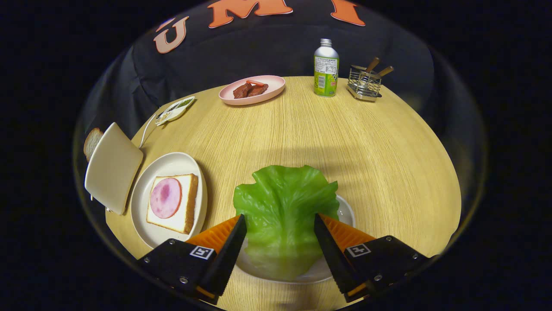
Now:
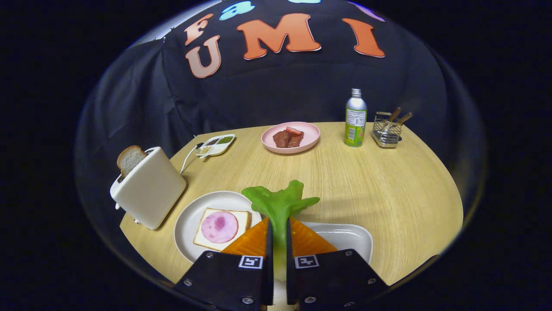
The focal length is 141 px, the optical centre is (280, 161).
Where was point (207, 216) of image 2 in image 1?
[155, 186]
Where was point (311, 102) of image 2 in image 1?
[278, 57]
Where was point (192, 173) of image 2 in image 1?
[150, 144]
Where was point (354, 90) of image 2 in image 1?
[324, 40]
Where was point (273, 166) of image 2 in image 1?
[229, 119]
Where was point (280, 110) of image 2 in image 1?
[244, 67]
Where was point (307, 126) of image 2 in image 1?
[271, 78]
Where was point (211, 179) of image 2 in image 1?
[166, 145]
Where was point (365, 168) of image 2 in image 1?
[338, 117]
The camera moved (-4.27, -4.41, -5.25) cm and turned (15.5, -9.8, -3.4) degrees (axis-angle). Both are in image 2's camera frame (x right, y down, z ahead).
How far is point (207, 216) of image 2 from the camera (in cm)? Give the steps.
Match in image 1: (155, 186)
Lens distortion: too large to triangulate
Depth ~ 24.2 cm
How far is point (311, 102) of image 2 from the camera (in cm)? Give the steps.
Match in image 1: (278, 57)
Lens distortion: too large to triangulate
Depth ~ 59.8 cm
